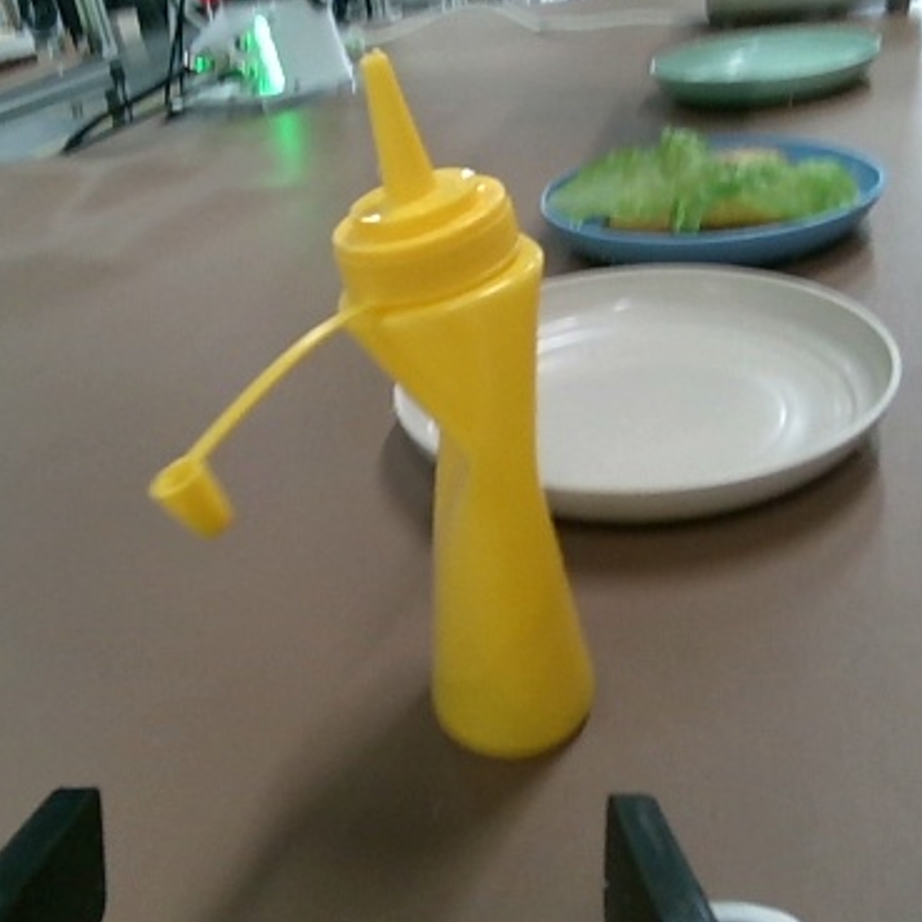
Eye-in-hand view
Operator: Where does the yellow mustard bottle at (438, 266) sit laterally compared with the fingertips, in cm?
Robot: right by 1.4
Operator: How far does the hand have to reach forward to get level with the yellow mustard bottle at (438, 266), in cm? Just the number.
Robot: 5.0
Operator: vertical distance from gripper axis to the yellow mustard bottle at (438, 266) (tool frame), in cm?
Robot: up by 9.8
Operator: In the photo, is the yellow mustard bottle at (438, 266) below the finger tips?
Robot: no
